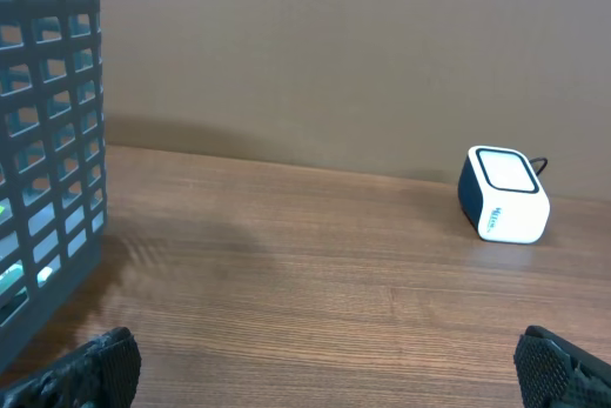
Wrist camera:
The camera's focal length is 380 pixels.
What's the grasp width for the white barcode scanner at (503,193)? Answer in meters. 0.114 m.
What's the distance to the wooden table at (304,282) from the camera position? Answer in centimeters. 37.8 cm.
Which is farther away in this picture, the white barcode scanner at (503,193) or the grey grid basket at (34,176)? The white barcode scanner.
